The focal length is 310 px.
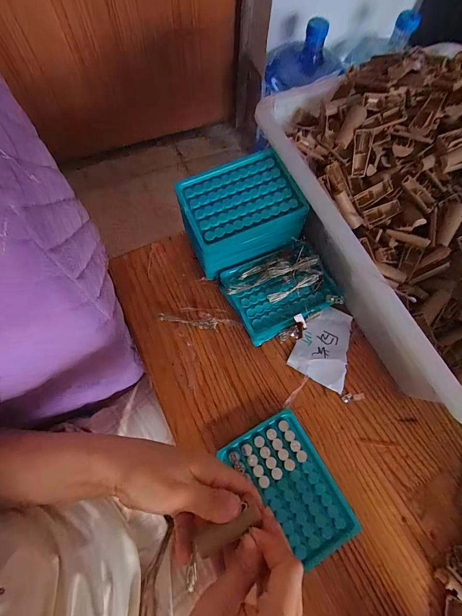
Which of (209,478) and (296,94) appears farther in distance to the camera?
(296,94)

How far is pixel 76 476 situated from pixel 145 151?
46.36 inches

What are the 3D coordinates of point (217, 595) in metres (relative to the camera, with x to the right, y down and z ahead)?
(-0.008, 0.180, 0.192)

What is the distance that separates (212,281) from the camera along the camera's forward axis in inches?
16.00

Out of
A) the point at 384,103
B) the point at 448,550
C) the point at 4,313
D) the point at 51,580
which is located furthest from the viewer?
the point at 384,103

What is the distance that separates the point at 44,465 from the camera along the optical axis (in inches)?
10.28

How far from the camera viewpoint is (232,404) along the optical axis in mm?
357

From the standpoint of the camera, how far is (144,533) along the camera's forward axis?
338mm

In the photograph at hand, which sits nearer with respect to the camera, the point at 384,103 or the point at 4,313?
the point at 4,313

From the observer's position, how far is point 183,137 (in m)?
1.14

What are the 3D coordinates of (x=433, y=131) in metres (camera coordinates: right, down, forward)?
(0.223, -0.194, 0.337)

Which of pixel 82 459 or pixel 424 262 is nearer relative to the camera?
pixel 82 459

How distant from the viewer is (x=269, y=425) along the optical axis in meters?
0.34

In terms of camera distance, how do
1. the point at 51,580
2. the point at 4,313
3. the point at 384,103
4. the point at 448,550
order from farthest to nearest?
1. the point at 384,103
2. the point at 448,550
3. the point at 51,580
4. the point at 4,313

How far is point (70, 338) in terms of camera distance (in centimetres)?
27.4

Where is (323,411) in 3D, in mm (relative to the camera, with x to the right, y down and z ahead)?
(107, 120, 357)

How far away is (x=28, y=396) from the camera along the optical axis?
318 mm

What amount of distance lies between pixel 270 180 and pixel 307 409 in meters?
0.27

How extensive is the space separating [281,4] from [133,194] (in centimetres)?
66.8

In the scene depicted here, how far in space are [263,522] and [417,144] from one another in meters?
0.40

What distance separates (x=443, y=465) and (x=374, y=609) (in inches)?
6.09

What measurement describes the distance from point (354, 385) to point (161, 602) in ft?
0.97

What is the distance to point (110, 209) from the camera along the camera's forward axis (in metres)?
1.04
